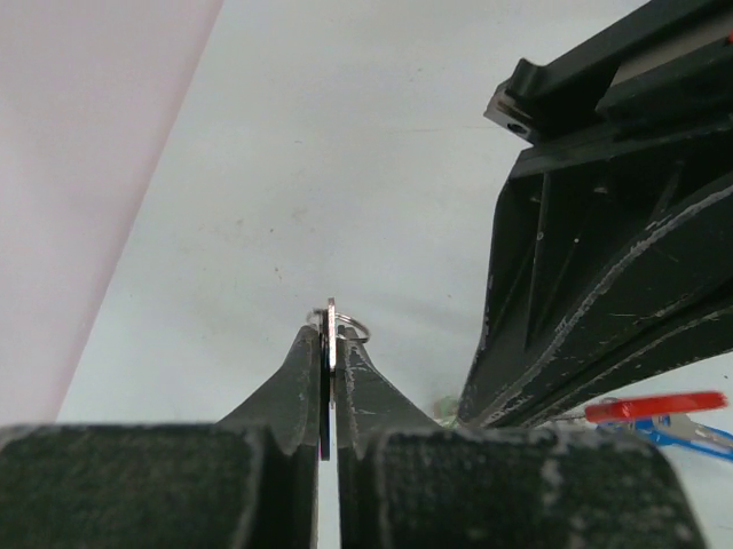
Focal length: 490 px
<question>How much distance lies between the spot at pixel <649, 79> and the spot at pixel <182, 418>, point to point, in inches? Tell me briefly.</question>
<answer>The distance from the spot at pixel <649, 79> to the spot at pixel <182, 418> is 21.5 inches.</answer>
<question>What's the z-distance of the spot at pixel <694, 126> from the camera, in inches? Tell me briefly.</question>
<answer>The range from the camera to the spot at pixel <694, 126> is 3.7 inches.</answer>
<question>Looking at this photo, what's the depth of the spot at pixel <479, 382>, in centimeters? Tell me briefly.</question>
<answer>The spot at pixel <479, 382> has a depth from the camera of 15.3 centimeters.</answer>
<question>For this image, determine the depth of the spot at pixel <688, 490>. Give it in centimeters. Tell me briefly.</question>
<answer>Measured from the camera, the spot at pixel <688, 490> is 32.4 centimeters away.</answer>
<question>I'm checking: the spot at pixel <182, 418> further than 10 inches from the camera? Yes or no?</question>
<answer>yes</answer>
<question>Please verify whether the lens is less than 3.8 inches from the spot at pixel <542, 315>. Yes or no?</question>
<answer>no</answer>
